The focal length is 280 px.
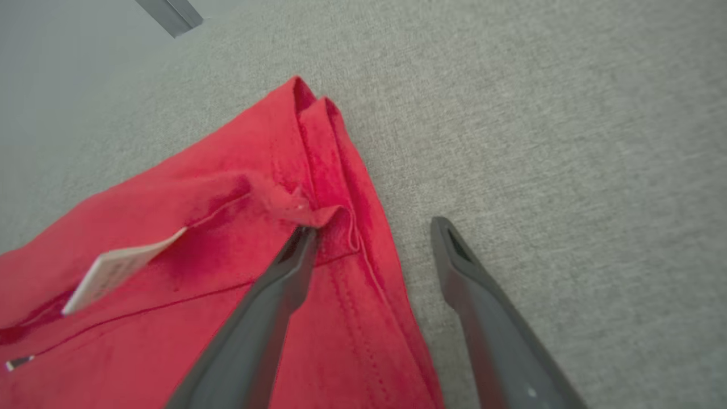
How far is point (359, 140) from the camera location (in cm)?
12.6

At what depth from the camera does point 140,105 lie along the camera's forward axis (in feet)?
0.66

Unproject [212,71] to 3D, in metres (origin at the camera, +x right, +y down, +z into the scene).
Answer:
(-0.102, -0.089, 0.187)

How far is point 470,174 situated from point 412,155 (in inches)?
0.94

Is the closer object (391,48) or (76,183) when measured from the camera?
(391,48)

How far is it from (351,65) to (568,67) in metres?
0.10

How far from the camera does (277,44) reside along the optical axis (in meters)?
0.18

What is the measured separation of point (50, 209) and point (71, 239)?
10.5 centimetres

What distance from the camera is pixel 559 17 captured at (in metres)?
0.12

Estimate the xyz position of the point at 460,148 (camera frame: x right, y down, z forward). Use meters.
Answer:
(0.039, -0.022, 0.110)

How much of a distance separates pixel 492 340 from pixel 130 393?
14.0 cm

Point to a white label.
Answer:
(119, 267)

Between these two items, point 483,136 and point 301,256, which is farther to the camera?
point 483,136

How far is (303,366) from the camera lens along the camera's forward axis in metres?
0.10

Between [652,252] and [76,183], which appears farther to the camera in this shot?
[76,183]

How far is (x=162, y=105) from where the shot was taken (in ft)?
0.62

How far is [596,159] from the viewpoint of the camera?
9.5 centimetres

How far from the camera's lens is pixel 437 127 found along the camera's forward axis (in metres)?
0.12
